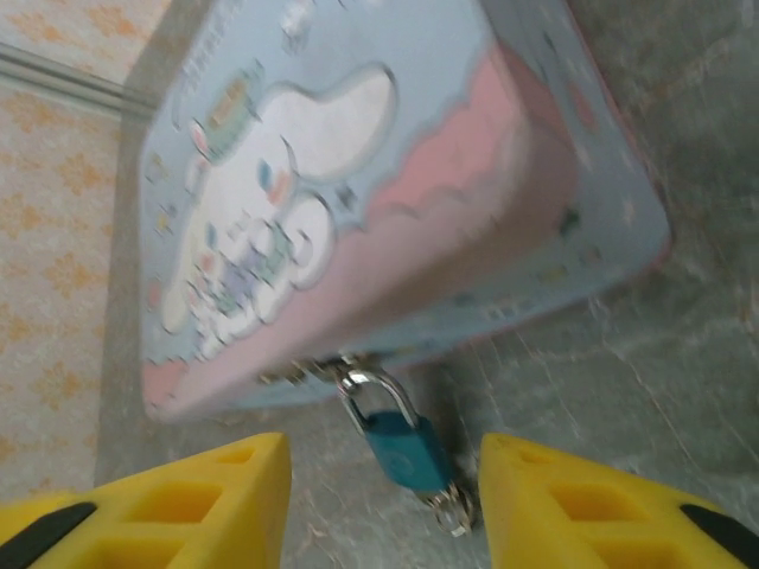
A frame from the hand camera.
<question>Project the fingertip-to-small teal padlock vector onto the approach axis: how long is it?
A) 0.4 centimetres B) 0.8 centimetres C) 3.7 centimetres D) 1.7 centimetres</question>
<answer>C</answer>
<question>Project the fingertip-to-pale blue cartoon tin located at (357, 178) vector onto the approach axis: how long is it?
A) 1.0 centimetres B) 2.0 centimetres</question>
<answer>B</answer>
<question>Project the fingertip-to-small silver key vector onto the approach axis: how long is it?
A) 2.3 centimetres B) 6.3 centimetres C) 3.8 centimetres</question>
<answer>C</answer>
<question>Horizontal and vertical move so the jaws point at the pale blue cartoon tin?
A) 0.6 centimetres left, 5.1 centimetres down B) 0.6 centimetres left, 5.1 centimetres up</question>
<answer>B</answer>
